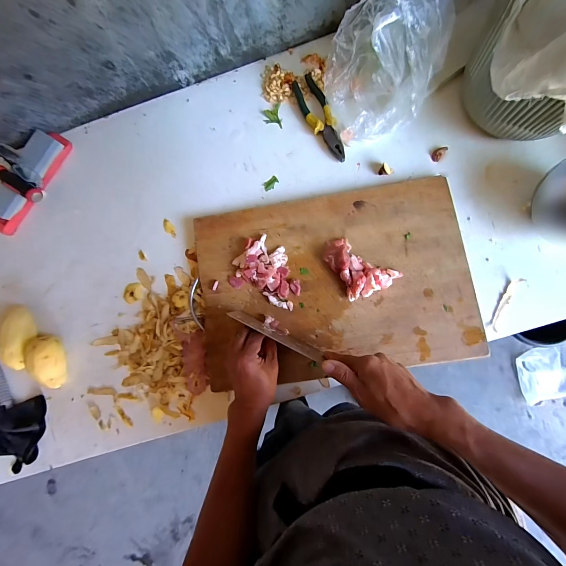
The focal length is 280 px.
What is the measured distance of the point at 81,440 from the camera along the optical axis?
21.55 inches

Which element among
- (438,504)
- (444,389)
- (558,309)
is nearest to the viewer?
(438,504)

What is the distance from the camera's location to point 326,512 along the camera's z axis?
265mm

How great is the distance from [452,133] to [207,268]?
53.7cm

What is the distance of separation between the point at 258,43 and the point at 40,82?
16.77 inches

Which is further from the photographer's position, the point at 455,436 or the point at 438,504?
the point at 455,436

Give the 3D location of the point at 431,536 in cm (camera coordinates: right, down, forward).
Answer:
(12.0, 20.4, 22.9)

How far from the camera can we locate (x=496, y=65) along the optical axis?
41.4 centimetres

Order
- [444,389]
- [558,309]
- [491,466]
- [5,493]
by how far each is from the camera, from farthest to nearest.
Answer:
[5,493], [444,389], [558,309], [491,466]

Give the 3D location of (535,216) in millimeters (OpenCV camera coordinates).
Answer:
(448, -119, 504)

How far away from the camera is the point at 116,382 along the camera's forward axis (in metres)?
0.556

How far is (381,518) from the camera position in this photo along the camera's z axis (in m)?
0.247

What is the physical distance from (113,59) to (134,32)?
0.067 metres

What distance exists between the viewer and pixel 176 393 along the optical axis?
1.770 feet

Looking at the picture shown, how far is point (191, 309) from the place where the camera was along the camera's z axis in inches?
21.26

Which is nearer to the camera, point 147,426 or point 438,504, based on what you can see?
point 438,504

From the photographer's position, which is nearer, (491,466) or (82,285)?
(491,466)

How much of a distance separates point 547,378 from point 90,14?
1797 mm

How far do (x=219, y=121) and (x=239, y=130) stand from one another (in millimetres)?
52

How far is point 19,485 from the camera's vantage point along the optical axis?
1.316 meters

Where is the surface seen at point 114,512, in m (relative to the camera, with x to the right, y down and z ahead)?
(-0.778, 1.064, 1.317)

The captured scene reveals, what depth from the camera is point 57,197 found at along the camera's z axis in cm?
61.4

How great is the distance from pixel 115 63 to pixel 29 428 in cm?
71.4
